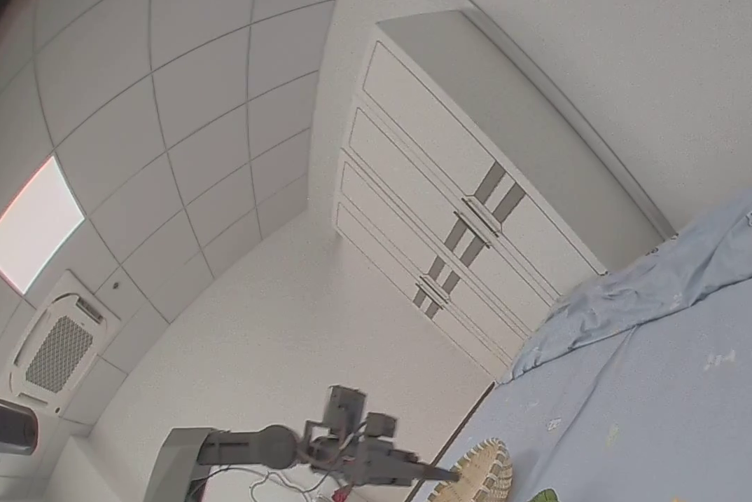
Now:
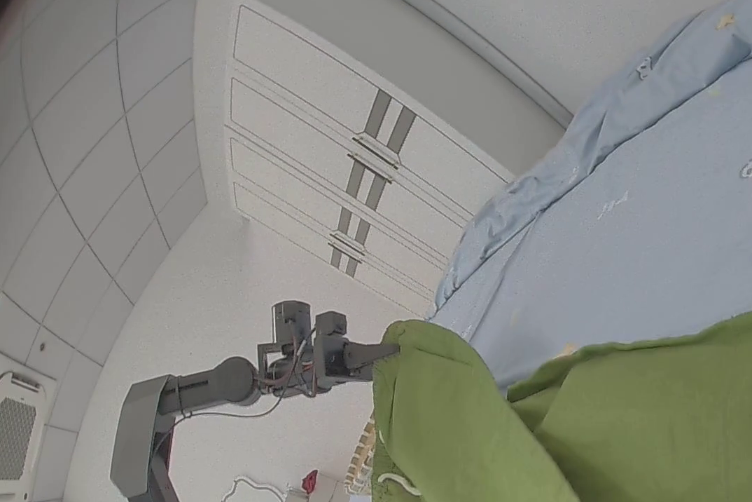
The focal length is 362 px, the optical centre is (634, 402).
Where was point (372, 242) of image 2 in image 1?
[458, 294]
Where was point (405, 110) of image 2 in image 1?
[517, 187]
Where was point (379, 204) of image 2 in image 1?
[472, 262]
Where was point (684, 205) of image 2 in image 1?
out of view
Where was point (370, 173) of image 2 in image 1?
[470, 233]
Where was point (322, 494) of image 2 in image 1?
out of view
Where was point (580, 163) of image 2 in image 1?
[683, 292]
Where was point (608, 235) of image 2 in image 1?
[716, 393]
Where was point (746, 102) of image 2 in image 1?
out of view
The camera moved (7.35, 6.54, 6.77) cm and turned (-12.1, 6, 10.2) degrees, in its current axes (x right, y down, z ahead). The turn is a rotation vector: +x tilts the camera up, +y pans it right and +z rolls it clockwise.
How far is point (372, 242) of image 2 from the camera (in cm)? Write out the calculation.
Match in image 1: (458, 294)
Lens distortion: too large to triangulate
Depth by eye ≈ 162.9 cm
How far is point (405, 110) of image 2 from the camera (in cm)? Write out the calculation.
Match in image 1: (517, 187)
Lens distortion: too large to triangulate
Depth by eye ≈ 96.1 cm
